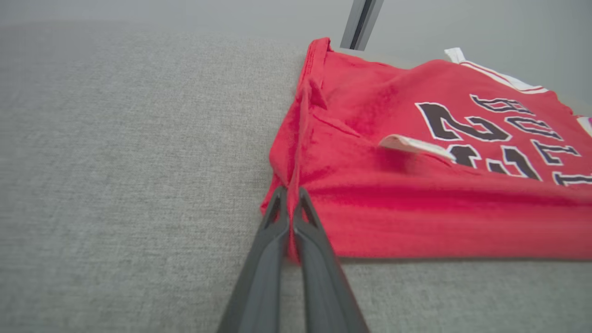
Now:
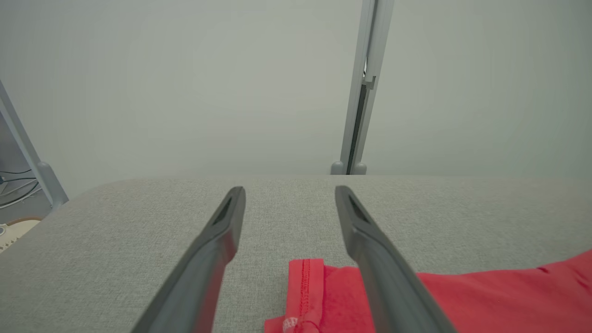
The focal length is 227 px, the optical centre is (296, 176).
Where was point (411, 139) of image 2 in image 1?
[426, 34]
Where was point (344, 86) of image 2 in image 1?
out of view
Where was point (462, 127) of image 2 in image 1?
[485, 29]
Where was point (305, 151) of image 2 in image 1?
[299, 31]
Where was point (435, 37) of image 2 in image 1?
out of view
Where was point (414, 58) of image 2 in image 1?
out of view
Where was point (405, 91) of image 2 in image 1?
out of view
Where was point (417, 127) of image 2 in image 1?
[438, 18]
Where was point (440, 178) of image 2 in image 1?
hidden
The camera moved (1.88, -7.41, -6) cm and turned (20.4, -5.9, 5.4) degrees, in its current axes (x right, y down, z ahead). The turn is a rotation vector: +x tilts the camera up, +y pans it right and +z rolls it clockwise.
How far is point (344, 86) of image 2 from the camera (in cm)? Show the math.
In image 1: out of view, so can't triangulate
Depth: about 63.6 cm
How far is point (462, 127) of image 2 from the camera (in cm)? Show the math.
In image 1: (485, 29)
Lens distortion: too large to triangulate
Depth: about 69.2 cm
